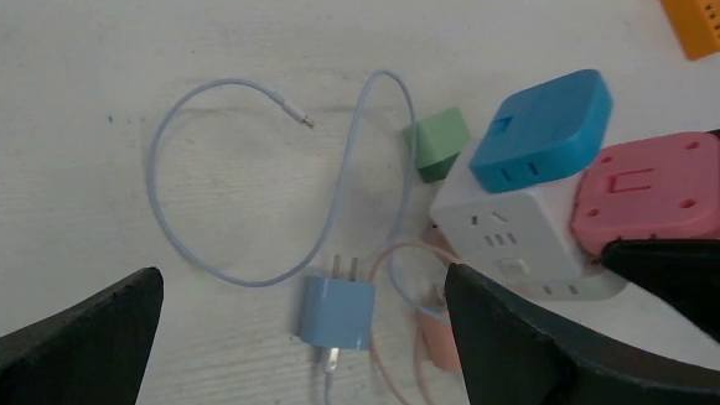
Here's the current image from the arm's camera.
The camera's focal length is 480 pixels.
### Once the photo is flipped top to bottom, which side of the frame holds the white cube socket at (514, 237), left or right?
Right

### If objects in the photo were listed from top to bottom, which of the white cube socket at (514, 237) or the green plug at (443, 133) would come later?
The white cube socket

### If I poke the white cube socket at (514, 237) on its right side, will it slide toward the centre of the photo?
Yes

